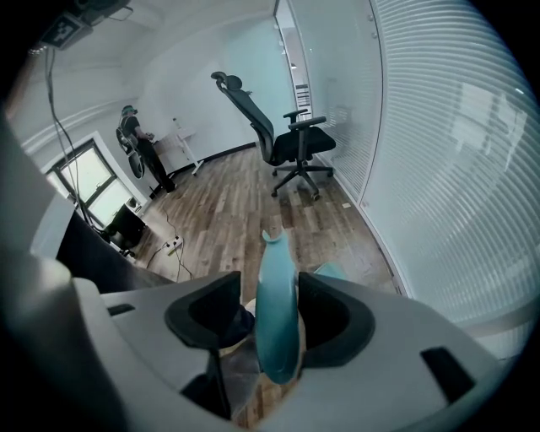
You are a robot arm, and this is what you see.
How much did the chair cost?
The photo can't tell that.
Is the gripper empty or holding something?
It is holding something between its jaws.
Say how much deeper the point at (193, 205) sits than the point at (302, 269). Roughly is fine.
~799 millimeters
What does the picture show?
A gripper holds a teal object in a room with a wood-look floor, an office chair, frosted or ribbed glass panels, and a person standing in the background.
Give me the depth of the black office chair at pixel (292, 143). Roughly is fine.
~927 millimeters
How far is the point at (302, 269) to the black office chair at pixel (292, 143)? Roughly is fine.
~925 millimeters
